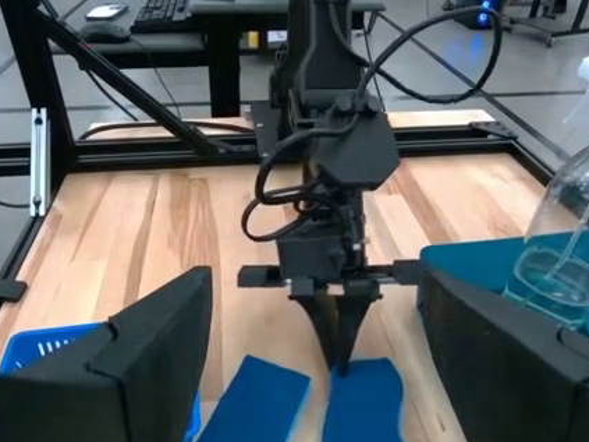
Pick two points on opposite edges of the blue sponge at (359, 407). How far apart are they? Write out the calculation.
True span ~ 6.4 cm
Edges: (327, 407), (400, 407)
Span in the image = 400 - 327 = 73 px
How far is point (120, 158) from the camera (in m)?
0.718
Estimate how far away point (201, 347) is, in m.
0.095
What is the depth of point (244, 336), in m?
0.453
